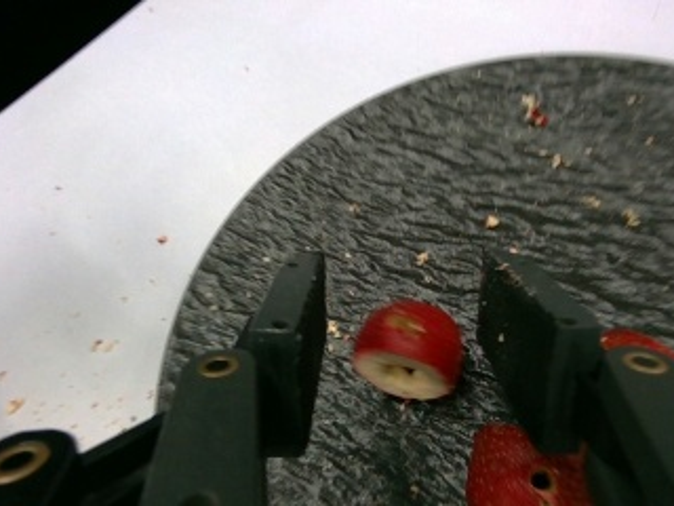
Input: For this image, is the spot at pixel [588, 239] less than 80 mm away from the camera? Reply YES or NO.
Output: NO
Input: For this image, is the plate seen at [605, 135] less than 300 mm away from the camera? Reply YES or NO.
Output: YES
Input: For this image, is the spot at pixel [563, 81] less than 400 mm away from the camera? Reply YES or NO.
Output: YES
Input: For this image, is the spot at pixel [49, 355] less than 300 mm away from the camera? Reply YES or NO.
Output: YES
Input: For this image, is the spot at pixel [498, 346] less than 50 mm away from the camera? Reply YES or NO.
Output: NO
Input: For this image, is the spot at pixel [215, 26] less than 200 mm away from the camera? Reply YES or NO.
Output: NO
